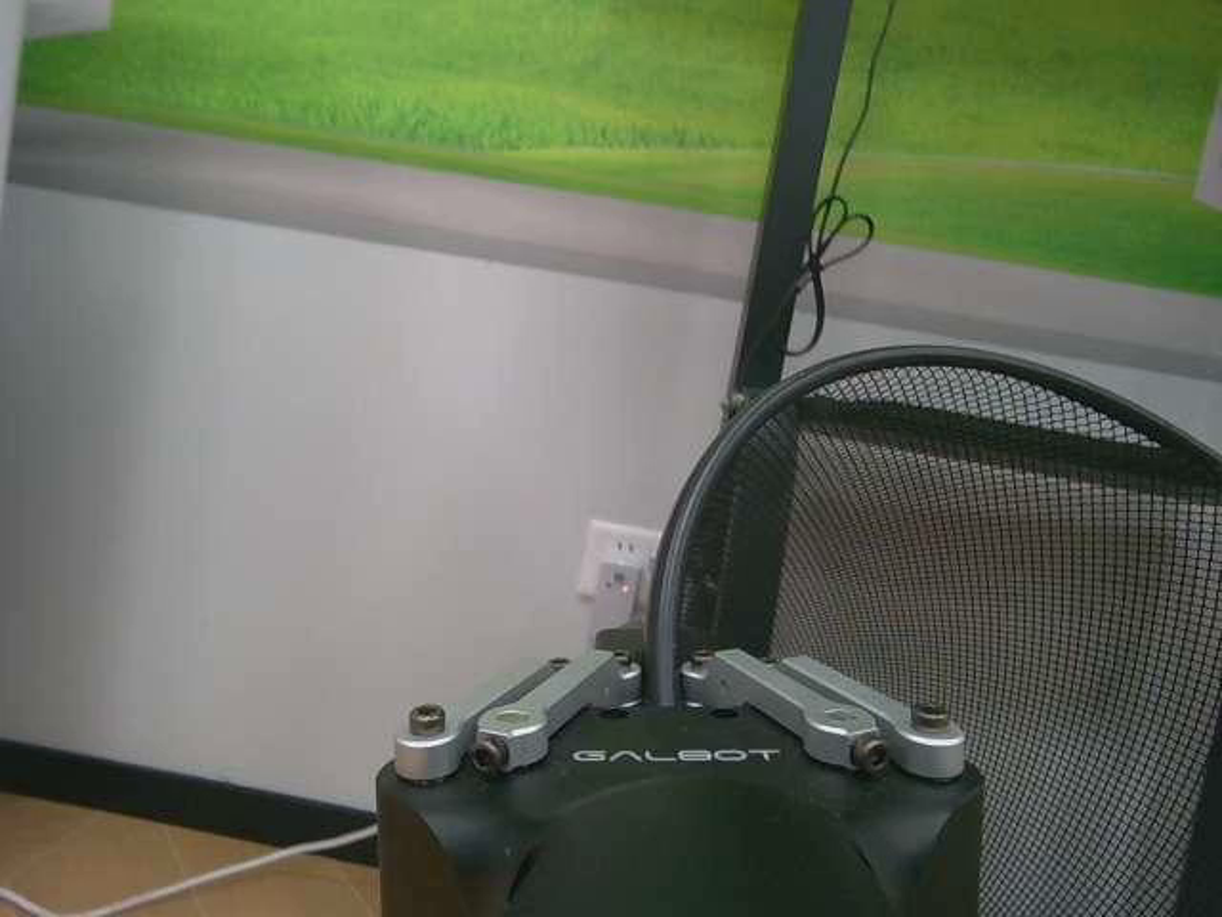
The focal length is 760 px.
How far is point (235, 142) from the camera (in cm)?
80.7
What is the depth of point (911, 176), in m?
0.778
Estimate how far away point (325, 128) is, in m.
0.803
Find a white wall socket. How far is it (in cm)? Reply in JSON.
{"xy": [613, 543], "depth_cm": 80.1}
